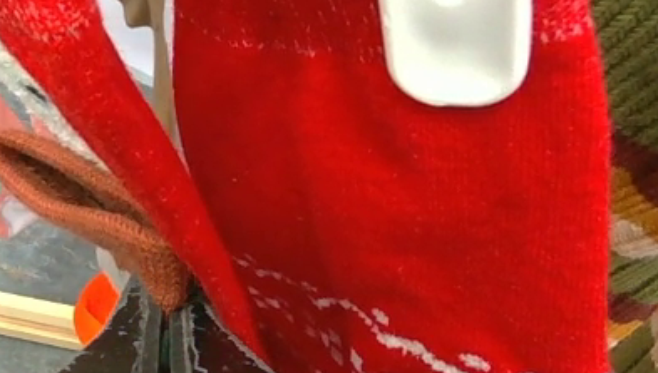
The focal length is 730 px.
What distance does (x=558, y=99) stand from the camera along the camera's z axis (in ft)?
0.297

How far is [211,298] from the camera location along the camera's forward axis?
0.369 ft

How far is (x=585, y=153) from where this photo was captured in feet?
0.307

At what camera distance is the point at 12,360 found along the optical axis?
0.508 metres

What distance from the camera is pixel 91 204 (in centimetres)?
12.1

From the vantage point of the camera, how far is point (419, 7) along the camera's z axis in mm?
83

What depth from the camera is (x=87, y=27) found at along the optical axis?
0.081 meters

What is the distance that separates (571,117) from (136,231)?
6.3 cm

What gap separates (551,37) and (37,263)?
1.861 ft

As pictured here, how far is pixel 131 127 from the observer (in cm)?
8.9

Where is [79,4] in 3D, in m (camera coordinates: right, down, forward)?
(-0.029, -0.021, 0.080)

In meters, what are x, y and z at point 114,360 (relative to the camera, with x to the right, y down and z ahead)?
(-0.028, 0.023, 0.090)

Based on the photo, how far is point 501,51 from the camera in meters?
0.084

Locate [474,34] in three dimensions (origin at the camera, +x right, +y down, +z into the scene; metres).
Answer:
(0.015, -0.016, 0.084)
